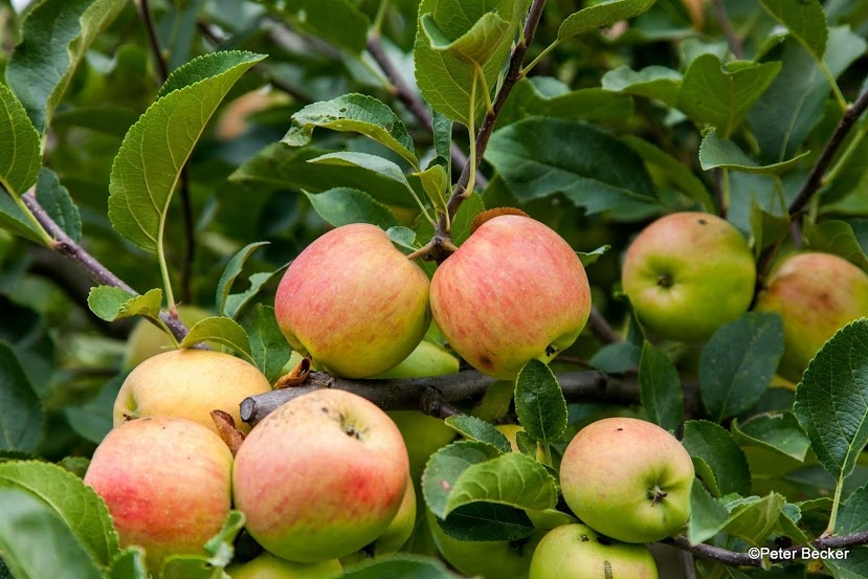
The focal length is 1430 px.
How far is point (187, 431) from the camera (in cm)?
55.2
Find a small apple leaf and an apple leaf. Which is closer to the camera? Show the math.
Small apple leaf: pixel (354, 121), depth ~ 57.5 cm
Apple leaf: pixel (168, 146), depth ~ 63.3 cm
Depths: 57.5 < 63.3
Closer to the camera: small apple leaf
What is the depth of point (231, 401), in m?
0.589
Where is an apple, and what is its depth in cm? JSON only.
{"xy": [320, 476], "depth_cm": 51.9}
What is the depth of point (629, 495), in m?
0.555
